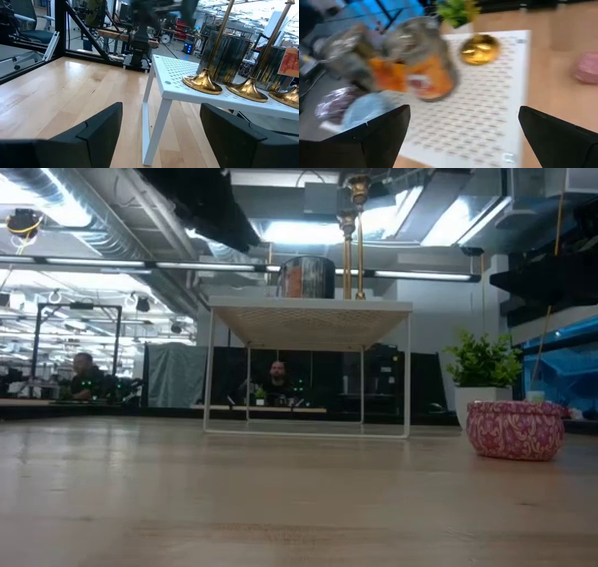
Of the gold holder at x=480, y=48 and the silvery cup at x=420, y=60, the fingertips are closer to the silvery cup.
